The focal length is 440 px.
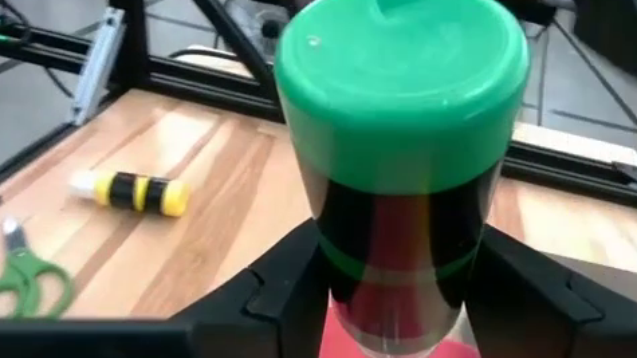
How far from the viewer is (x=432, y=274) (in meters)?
0.075

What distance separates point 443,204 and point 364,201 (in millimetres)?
11

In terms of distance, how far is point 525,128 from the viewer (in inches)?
26.24

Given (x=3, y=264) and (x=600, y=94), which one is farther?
(x=600, y=94)

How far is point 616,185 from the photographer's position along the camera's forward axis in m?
0.559

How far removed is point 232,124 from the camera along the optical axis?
1.901 feet

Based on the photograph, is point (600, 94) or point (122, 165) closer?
point (122, 165)

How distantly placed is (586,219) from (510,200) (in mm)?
98

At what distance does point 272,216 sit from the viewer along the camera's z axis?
0.454 m

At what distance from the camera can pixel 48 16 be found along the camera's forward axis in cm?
266.1

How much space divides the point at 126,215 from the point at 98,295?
92 mm

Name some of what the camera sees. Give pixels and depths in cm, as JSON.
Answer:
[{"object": "green-capped paint bottle", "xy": [397, 117], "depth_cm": 5.2}]

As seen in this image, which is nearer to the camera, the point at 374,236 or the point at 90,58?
the point at 374,236

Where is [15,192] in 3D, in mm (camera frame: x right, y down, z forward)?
(-284, 12, 433)

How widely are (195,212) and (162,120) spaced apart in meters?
0.175

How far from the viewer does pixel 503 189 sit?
1.782ft

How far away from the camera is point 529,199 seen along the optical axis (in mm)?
534

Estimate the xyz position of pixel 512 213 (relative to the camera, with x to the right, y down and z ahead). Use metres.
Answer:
(0.234, 0.042, 0.508)
